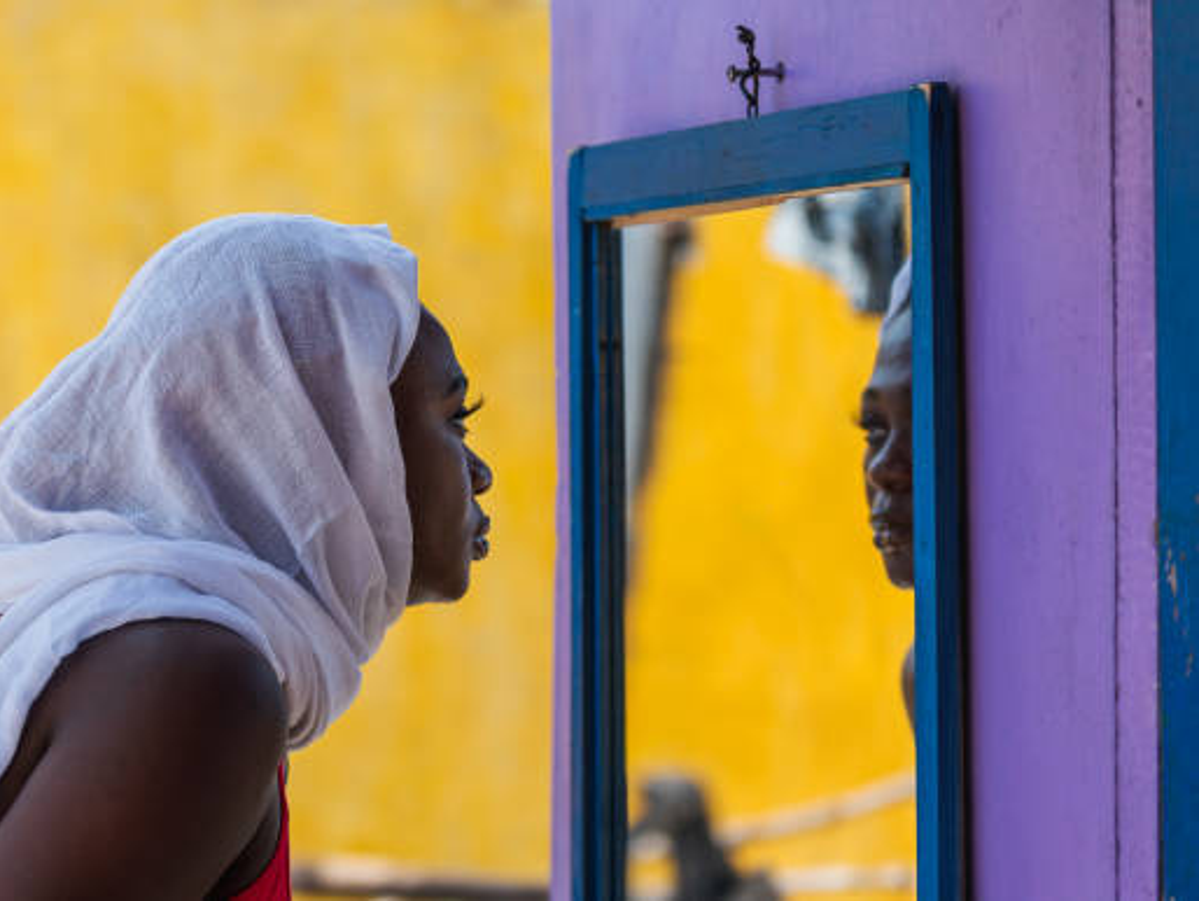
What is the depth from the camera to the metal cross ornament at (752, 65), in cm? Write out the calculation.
Edge pixels: (749, 26), (749, 118)
Actual size across the view ≈ 5.2 cm
Apparent size = 118 - 26 = 92 px
Focal length ≈ 4330 px
Depth = focal length · actual size / apparent size = 4330 · 5.2 / 92 = 244.7 cm
